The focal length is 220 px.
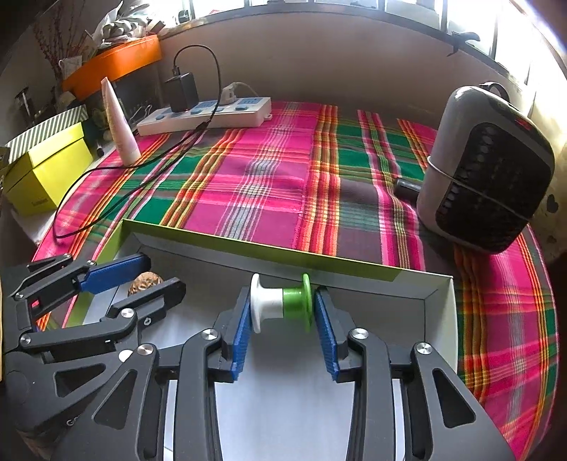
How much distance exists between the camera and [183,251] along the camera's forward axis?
15.1cm

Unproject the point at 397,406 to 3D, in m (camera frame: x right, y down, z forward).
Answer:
(0.070, 0.103, 0.088)

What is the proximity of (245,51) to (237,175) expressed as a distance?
1.173 ft

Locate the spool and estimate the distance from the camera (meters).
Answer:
[281,301], 0.108 meters

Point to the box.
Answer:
(219, 237)

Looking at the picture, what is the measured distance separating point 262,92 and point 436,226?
0.443 metres

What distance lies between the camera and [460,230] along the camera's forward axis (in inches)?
5.27

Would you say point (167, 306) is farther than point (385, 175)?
No

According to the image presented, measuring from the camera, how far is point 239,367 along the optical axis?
0.071 metres

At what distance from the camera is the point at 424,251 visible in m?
0.153

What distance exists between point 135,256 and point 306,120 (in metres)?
0.292

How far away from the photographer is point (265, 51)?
0.332 metres

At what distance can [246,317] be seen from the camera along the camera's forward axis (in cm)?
9.4

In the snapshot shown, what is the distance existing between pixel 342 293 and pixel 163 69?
2.018 feet

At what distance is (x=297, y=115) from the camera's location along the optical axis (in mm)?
311

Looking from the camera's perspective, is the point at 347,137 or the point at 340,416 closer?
the point at 340,416

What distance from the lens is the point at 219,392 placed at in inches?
4.03

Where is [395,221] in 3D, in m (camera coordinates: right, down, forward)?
(0.100, -0.014, 0.173)

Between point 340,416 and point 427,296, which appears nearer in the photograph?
point 340,416
